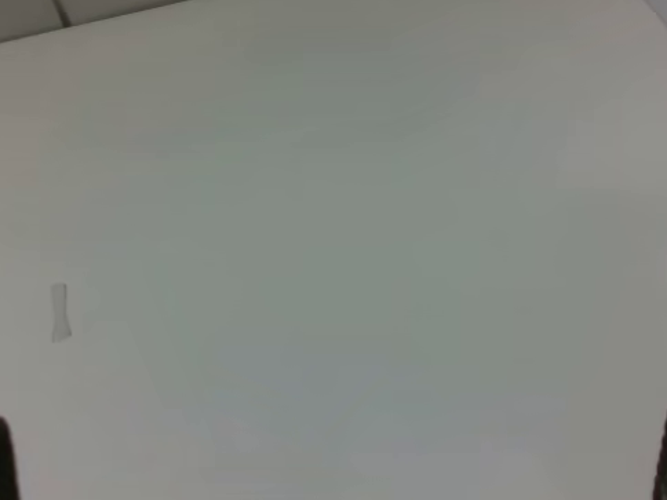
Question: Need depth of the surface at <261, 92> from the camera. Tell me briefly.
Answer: Close to 58.2 cm.

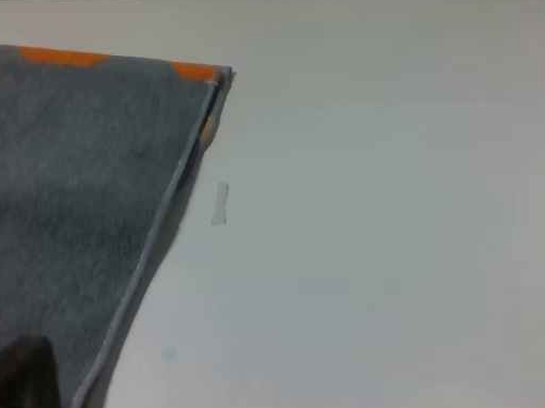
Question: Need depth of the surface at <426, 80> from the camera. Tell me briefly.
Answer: Close to 56.1 cm.

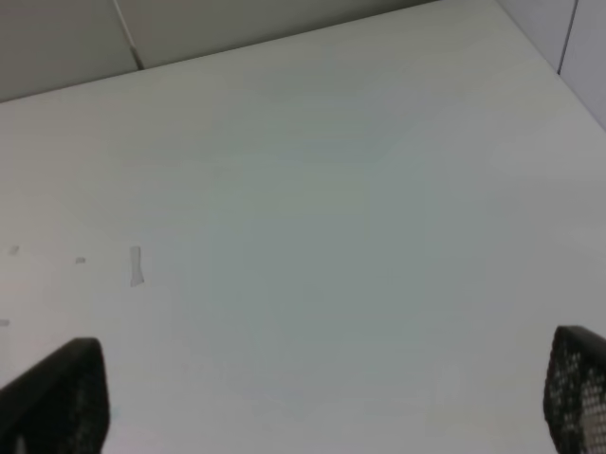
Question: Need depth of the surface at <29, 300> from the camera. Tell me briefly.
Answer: Close to 47.0 cm.

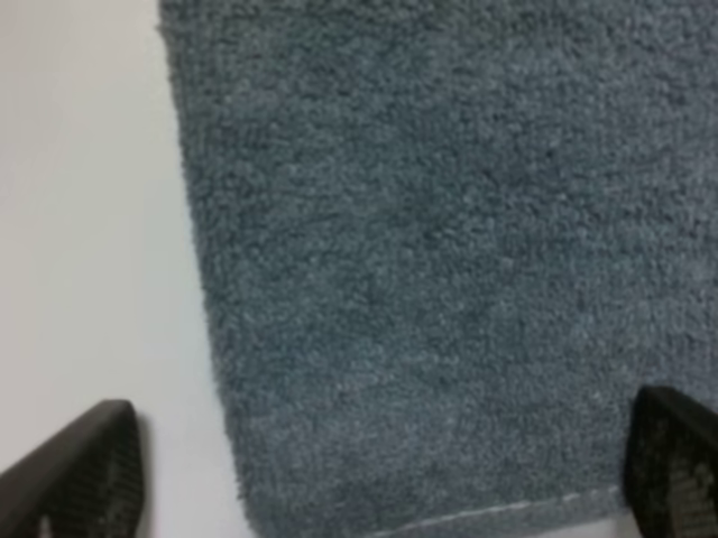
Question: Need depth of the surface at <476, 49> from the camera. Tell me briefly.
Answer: Close to 10.7 cm.

